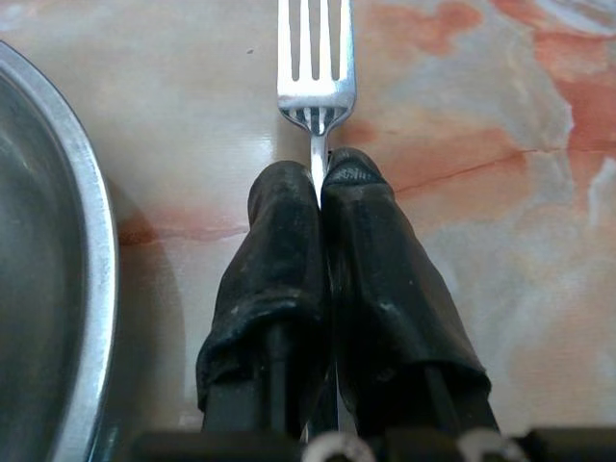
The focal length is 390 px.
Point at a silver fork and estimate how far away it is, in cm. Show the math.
Pixel: (318, 105)
Endpoints: (278, 101), (354, 101)
Apparent size = 354 - 278 = 76 px
True size ≈ 2.4 cm
Depth = focal length × true size / apparent size = 390 × 2.4 / 76 = 12.3 cm
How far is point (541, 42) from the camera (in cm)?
16.5
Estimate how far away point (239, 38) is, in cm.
15.2
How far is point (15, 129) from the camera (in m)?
0.106
